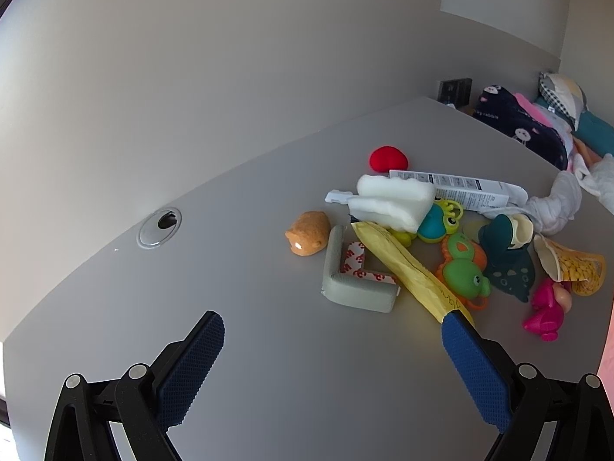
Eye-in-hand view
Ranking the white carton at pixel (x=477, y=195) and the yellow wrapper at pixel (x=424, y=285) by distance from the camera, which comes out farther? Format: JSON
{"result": "white carton"}
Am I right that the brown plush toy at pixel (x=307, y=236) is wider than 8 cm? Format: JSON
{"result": false}
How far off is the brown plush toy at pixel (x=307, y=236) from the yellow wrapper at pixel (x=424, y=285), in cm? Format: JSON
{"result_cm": 10.5}
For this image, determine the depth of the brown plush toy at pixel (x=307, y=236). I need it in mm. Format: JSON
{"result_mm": 231}
